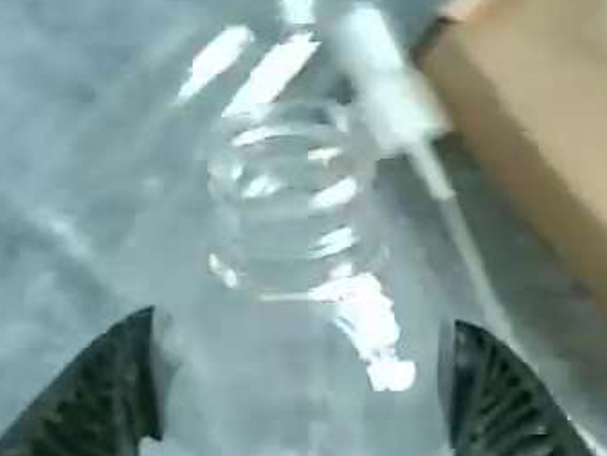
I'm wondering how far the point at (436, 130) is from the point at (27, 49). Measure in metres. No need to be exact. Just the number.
0.11
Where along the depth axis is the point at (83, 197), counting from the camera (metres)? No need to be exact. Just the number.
0.22
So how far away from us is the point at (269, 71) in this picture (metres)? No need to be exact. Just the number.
0.23
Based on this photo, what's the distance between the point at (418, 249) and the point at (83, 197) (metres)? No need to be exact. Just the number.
0.09
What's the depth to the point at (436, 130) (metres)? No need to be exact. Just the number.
0.22
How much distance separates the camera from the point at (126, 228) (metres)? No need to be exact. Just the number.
0.22
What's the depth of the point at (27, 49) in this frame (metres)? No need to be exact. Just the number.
0.22
